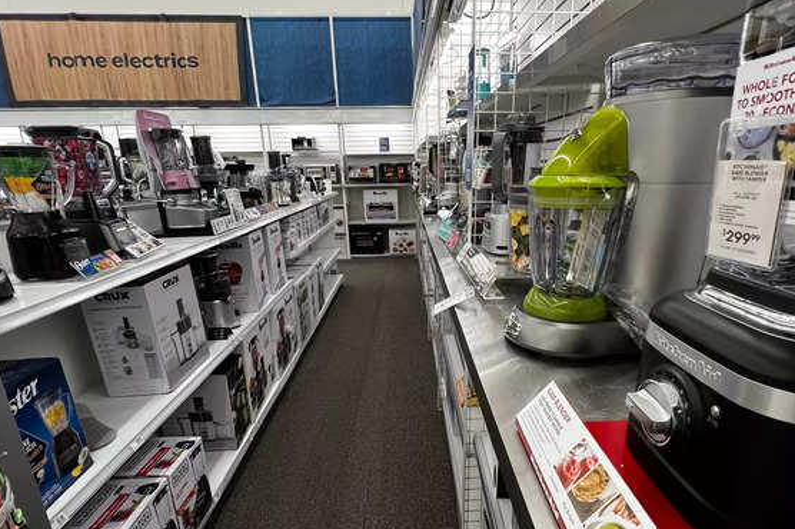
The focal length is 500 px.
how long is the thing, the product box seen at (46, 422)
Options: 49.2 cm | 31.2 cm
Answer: 31.2 cm
